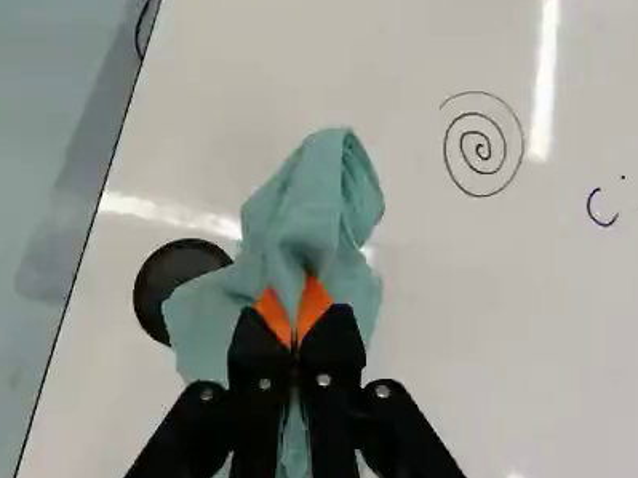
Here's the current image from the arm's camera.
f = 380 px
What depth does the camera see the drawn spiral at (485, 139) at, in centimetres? ~34.8 centimetres
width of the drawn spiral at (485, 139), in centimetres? ~7.4 centimetres
